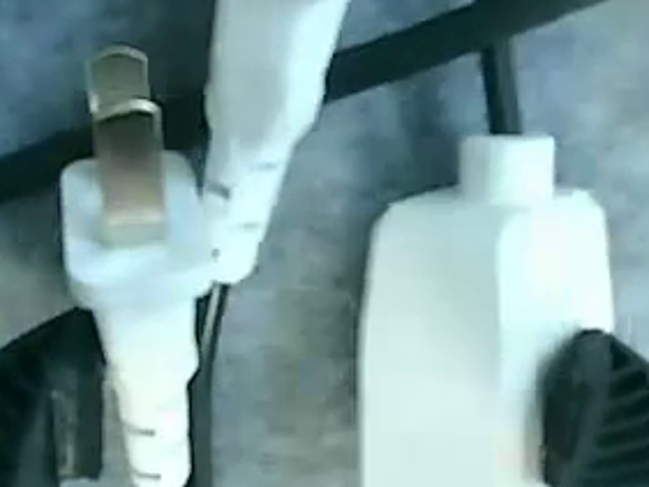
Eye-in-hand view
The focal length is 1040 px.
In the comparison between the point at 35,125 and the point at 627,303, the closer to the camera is the point at 35,125.
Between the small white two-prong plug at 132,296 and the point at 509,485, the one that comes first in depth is the small white two-prong plug at 132,296.
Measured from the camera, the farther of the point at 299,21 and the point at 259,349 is the point at 259,349.
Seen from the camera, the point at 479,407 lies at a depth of 13.4 cm.
